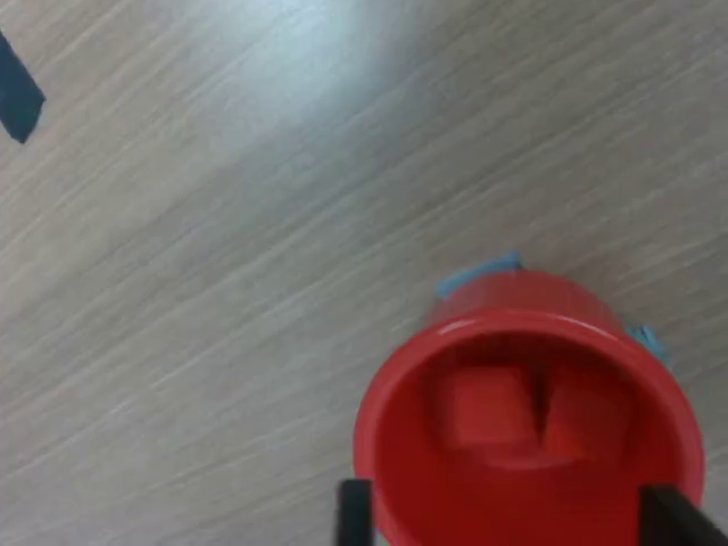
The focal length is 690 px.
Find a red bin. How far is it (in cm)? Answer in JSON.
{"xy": [387, 456], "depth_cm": 21.4}
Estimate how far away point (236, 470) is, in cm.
30.7
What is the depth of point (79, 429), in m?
0.32
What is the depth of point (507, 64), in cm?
23.8
